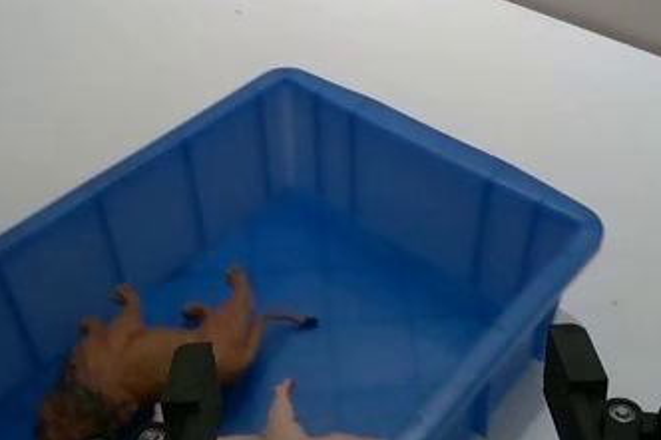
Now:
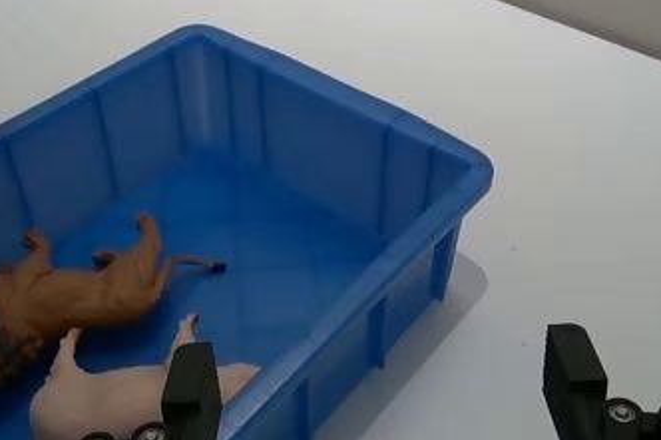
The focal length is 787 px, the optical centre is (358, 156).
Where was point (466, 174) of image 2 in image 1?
[576, 234]
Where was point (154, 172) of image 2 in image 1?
[241, 219]
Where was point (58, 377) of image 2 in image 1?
out of view
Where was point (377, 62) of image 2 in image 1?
[464, 99]
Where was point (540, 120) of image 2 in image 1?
[639, 161]
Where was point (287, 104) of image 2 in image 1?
[380, 152]
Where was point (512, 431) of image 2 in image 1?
out of view
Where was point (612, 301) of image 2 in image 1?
out of view
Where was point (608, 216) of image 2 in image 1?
out of view
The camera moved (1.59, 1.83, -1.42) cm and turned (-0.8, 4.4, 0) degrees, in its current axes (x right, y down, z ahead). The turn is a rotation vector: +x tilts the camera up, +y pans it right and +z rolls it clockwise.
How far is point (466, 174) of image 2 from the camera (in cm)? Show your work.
Match in image 1: (576, 234)
Lens distortion: small
Corrected for the turn = (576, 234) rotated by (0.8, -4.4, 0) degrees = (512, 222)
Disparity in y = 222 - 174 = 48 px
Pixels from centre = 222 - 156 = 66 px
Depth = (focal length * move down - pixels from centre * move ahead) / disparity = (787 * 1.83 - 66 * (-1.42)) / 48 = (1440.21 - (-93.72)) / 48 = 1533.93 / 48 = 32.0 cm
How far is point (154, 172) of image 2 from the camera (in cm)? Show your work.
Match in image 1: (241, 219)
Lens distortion: small
Corrected for the turn = (241, 219) rotated by (0.8, -4.4, 0) degrees = (179, 209)
Disparity in y = 209 - 172 = 37 px
Pixels from centre = 209 - 156 = 53 px
Depth = (focal length * move down - pixels from centre * move ahead) / disparity = (787 * 1.83 - 53 * (-1.42)) / 37 = (1440.21 - (-75.26)) / 37 = 1515.47 / 37 = 41.0 cm
